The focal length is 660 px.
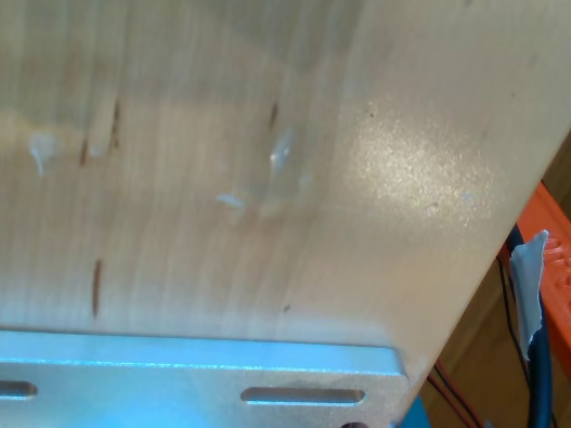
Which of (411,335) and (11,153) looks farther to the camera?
(411,335)

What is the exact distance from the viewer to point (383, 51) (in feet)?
0.38

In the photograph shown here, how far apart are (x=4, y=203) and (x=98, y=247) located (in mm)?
19

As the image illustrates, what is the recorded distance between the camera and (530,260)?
0.20 metres

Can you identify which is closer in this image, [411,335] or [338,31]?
[338,31]

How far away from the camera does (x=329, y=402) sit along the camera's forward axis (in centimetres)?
16.6

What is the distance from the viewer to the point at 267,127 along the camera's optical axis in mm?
122

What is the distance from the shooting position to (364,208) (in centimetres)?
13.7

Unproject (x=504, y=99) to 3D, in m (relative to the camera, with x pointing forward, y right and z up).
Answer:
(0.125, 0.042, 0.022)

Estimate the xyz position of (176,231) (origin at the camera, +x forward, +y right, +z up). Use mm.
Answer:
(133, -22, -3)

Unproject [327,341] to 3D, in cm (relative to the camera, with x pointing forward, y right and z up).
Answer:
(16.0, 1.0, -3.1)

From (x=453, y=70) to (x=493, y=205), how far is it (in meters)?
0.04

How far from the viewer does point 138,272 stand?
13.8cm

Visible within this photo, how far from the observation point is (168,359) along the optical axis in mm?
149

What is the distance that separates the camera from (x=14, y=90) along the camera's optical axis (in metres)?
0.11

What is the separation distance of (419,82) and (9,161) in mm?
75

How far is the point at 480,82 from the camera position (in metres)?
0.12

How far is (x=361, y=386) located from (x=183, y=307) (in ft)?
0.16

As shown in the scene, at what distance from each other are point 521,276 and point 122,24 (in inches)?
5.80

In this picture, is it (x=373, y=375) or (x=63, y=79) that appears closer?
(x=63, y=79)
